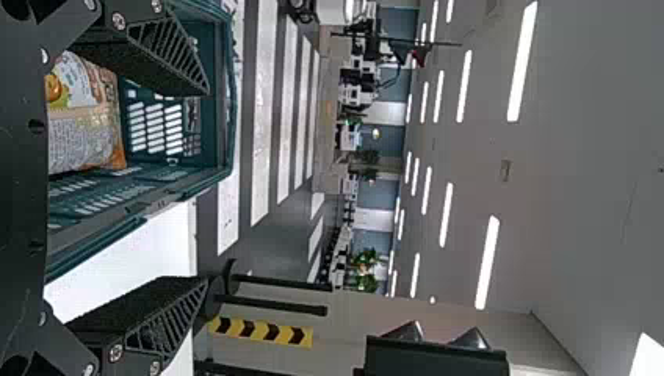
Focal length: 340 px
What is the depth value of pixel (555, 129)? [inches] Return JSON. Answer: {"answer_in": 117.9}
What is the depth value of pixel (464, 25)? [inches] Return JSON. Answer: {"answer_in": 256.7}
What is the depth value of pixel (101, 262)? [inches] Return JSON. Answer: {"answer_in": 17.8}
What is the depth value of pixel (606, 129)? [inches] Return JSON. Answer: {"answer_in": 92.2}
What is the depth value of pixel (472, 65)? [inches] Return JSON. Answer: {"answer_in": 228.3}
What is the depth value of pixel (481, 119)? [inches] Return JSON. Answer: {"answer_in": 198.4}
